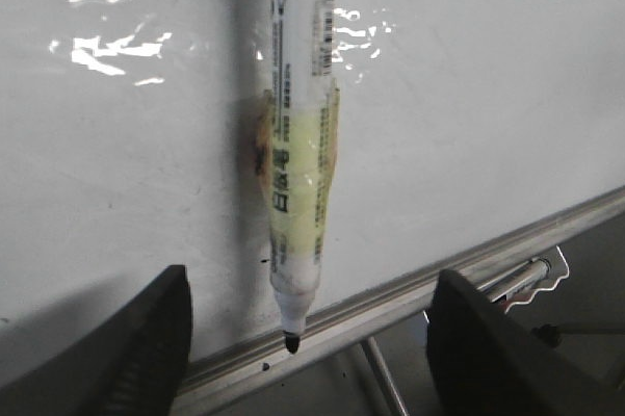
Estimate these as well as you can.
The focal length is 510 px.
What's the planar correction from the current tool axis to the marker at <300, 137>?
left 0 cm, up 3 cm
